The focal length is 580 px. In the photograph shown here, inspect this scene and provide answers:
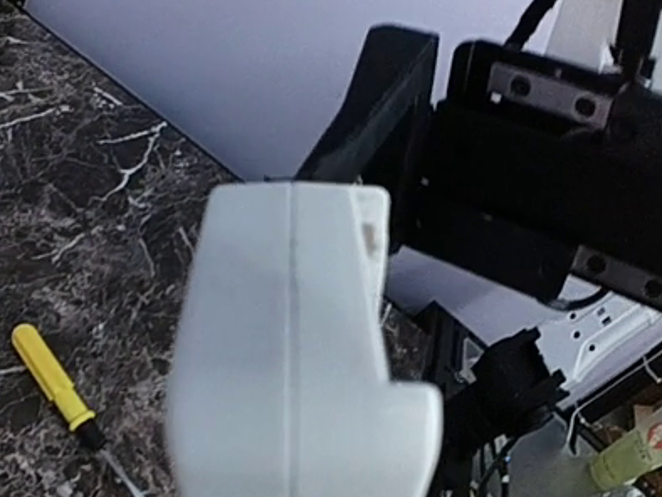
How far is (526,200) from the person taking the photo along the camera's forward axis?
0.539 feet

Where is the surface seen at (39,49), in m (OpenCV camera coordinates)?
(-0.334, -0.236, 0.585)

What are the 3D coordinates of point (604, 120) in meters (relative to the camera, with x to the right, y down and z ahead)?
(0.077, -0.036, 0.148)

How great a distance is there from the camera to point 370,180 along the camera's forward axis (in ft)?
0.509

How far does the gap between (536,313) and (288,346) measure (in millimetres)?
766

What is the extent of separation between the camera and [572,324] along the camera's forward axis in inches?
18.91

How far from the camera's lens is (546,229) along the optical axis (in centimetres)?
16.4

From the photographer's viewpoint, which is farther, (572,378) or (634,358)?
(634,358)

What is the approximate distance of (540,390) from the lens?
47.8 centimetres

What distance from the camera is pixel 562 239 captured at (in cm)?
16.2

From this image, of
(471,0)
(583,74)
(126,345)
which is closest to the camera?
(583,74)

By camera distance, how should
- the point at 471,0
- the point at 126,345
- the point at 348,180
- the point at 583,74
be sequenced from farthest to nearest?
the point at 471,0
the point at 126,345
the point at 583,74
the point at 348,180

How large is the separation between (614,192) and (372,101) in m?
0.075

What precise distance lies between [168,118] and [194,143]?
8.6cm

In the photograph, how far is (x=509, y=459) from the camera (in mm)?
631

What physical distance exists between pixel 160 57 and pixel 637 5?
65.4cm

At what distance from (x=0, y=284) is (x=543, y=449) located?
661 mm

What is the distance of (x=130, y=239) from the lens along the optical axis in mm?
486

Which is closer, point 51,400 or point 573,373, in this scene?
point 51,400

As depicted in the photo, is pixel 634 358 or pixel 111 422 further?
pixel 634 358

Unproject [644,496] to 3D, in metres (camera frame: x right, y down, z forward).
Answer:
(0.527, 0.399, 0.800)

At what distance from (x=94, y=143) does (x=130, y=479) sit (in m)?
0.342

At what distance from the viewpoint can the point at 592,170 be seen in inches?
5.92
